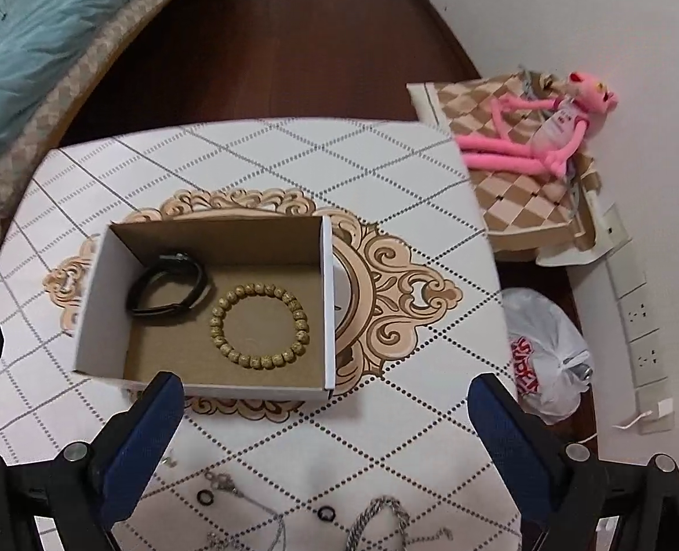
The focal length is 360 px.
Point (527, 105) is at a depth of 65.9 centimetres.
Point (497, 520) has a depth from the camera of 21.8 centimetres.
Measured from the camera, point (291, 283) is 29.8 centimetres away.
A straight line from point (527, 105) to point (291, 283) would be 70.7 centimetres long.
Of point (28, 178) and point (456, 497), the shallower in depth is point (456, 497).
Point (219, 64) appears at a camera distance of 118.1 centimetres.
